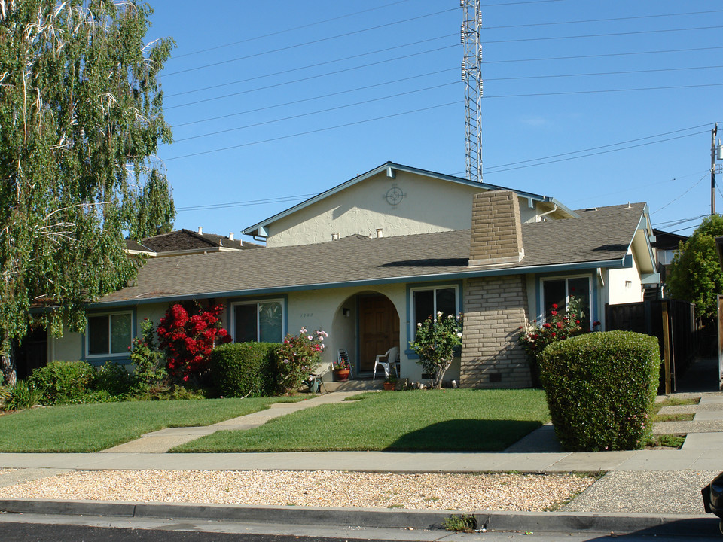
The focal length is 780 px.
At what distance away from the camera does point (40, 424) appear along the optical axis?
614 inches

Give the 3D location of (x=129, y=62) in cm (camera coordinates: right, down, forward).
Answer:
(-656, -590, 2190)

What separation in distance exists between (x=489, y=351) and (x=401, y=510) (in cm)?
1053

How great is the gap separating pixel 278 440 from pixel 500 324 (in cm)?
731

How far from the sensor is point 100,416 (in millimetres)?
16227

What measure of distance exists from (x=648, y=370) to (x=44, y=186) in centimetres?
1481

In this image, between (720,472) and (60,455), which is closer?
(720,472)

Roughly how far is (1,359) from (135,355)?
3650 mm

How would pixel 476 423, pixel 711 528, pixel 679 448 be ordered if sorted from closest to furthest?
pixel 711 528 < pixel 679 448 < pixel 476 423

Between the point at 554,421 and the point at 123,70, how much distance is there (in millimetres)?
17019

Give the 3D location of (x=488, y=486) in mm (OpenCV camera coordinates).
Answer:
(1302, 2216, 8003)

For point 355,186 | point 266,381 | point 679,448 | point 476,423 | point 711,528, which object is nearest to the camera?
point 711,528

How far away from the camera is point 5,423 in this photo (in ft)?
52.9

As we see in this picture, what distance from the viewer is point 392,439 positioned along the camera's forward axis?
1121cm

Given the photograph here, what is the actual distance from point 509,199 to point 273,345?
6.82 m

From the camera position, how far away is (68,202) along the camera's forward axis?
65.8 ft

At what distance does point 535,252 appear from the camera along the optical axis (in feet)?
60.4

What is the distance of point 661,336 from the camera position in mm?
15656

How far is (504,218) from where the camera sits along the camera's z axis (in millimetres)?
18004

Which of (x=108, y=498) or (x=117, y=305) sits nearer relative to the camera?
(x=108, y=498)

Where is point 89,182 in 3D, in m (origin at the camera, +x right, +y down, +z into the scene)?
(-7.29, -2.38, 20.72)

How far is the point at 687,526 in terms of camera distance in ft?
20.7

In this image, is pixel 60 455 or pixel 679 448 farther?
pixel 60 455
